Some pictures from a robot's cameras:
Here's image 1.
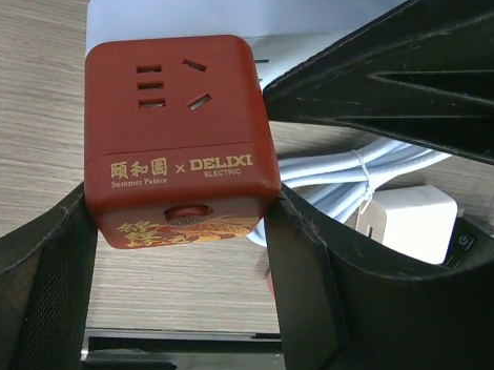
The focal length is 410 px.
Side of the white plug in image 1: right.
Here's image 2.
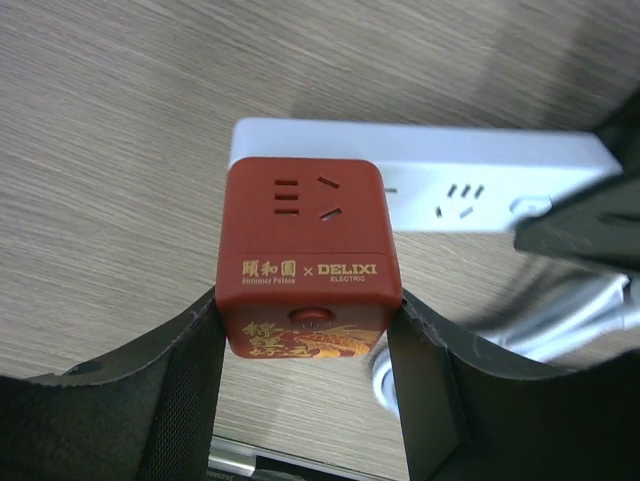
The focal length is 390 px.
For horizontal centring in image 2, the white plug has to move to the left.
